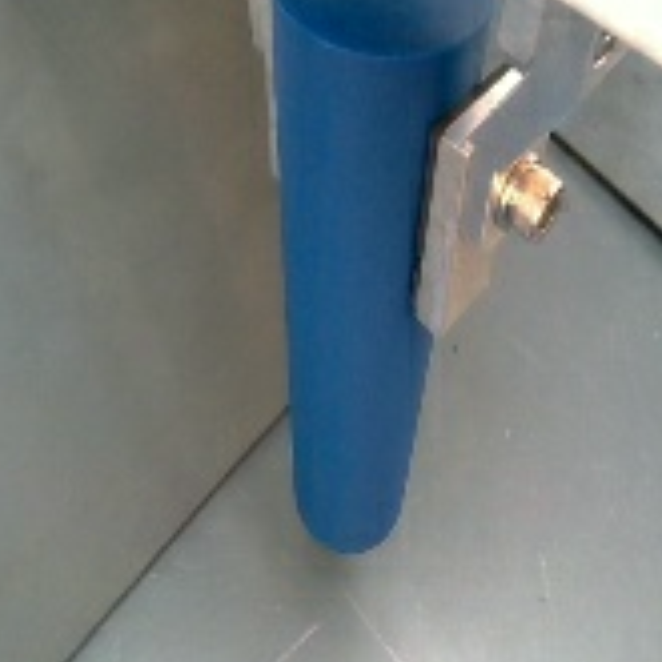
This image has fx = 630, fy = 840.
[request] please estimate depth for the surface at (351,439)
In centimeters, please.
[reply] 18.4 cm
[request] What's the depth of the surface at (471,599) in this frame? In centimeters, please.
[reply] 30.0 cm
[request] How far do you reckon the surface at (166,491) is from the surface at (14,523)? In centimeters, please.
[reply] 6.5 cm
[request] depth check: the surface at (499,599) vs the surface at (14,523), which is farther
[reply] The surface at (499,599)
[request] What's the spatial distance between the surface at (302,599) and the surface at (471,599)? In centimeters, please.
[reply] 8.1 cm
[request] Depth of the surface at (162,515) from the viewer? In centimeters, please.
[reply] 29.5 cm
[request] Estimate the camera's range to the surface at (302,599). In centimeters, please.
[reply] 29.7 cm
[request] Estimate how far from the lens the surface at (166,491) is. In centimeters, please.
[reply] 29.5 cm
